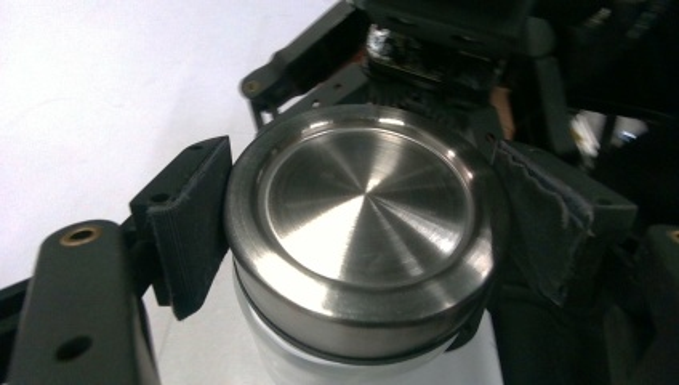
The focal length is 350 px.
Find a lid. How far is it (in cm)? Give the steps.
Location: (365, 217)
Opposite edges: (228, 234), (503, 234)
Size in pixels = 503 - 228 = 275 px
Physical size ≈ 6.5 cm
Depth = focal length * physical size / size in pixels = 350 * 6.5 / 275 = 8.3 cm
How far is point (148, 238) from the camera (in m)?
0.073
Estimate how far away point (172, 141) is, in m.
0.279
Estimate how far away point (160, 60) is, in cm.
33.8
